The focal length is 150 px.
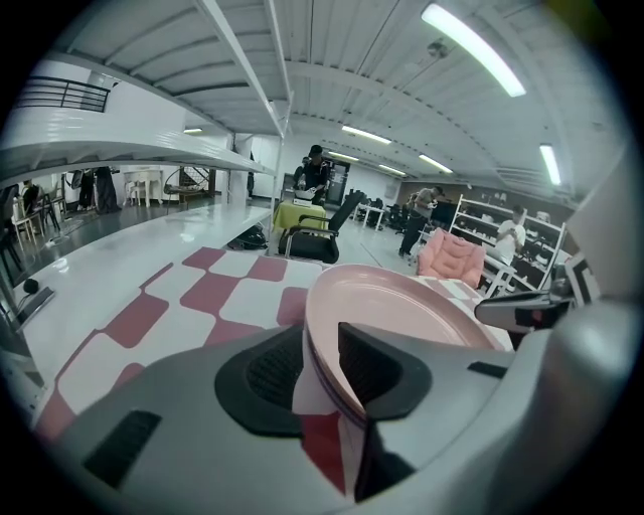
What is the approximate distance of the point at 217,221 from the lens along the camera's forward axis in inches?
34.66

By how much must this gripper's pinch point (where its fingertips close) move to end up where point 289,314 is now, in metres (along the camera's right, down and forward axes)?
(-0.048, 0.028, 0.078)

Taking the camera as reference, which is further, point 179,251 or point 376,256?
point 376,256

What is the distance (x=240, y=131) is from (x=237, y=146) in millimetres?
188

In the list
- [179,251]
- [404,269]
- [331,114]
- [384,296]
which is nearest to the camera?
[384,296]

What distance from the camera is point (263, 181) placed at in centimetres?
463.1

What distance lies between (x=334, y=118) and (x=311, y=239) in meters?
3.70

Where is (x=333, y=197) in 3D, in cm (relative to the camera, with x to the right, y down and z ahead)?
(52.3, -204.1, 547.2)

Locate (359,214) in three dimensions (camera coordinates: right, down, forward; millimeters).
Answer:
(1562, -1458, 5702)

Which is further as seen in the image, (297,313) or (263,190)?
(263,190)

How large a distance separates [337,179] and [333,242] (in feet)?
16.05

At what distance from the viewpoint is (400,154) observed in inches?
161.10

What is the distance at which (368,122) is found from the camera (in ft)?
9.52

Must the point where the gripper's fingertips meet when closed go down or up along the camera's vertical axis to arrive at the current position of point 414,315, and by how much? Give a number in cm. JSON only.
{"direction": "down", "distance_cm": 3.1}

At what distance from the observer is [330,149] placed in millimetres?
4780

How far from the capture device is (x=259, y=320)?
168 mm

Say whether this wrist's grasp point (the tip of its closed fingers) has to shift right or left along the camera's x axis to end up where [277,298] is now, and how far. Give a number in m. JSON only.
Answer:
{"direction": "left", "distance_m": 0.070}

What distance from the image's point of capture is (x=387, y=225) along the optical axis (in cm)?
551.8

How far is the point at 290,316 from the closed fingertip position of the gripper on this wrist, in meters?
0.09

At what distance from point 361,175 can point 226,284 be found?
5911 millimetres

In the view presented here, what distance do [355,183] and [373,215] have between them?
4.471ft

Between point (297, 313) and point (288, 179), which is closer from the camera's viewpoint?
point (297, 313)

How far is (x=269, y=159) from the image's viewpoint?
4345mm

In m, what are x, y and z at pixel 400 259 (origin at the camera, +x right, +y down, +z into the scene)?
(1.674, 0.143, 2.897)

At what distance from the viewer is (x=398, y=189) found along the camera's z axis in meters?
5.24

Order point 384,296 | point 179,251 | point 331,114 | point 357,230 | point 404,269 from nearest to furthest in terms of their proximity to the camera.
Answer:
point 384,296 < point 179,251 < point 404,269 < point 331,114 < point 357,230

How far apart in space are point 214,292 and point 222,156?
569 millimetres
